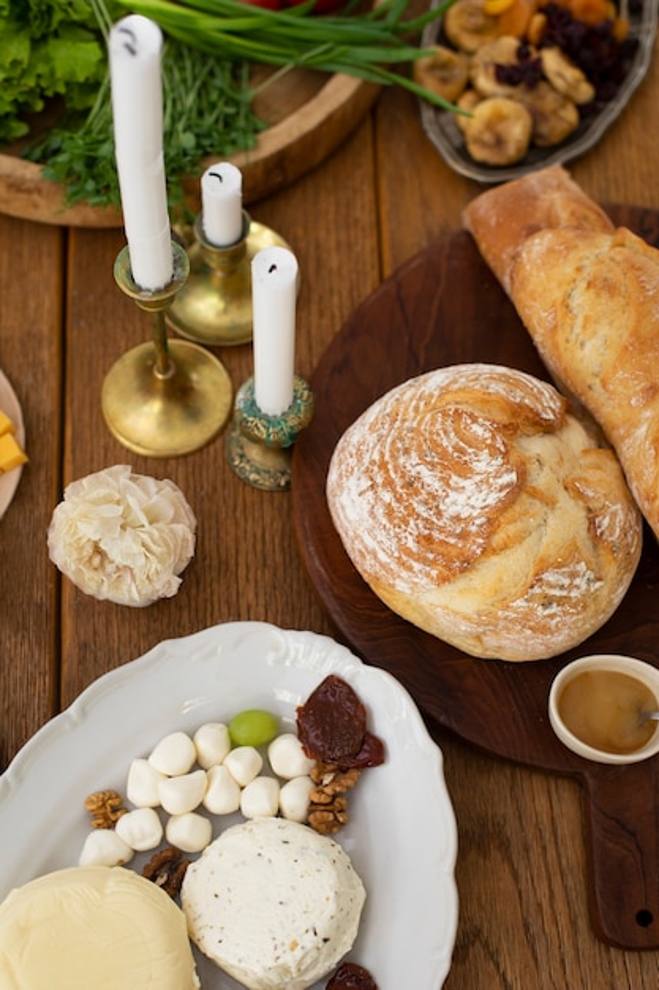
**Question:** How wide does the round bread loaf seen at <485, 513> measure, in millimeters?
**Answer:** 198 millimeters

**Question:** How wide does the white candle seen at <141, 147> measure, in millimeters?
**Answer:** 24 millimeters

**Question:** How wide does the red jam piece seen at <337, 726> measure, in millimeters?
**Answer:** 45 millimeters

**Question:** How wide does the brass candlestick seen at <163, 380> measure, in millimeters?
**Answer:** 86 millimeters

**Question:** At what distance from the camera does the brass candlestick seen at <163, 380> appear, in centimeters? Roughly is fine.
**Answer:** 125 centimeters

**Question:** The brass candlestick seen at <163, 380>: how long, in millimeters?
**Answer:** 148 millimeters

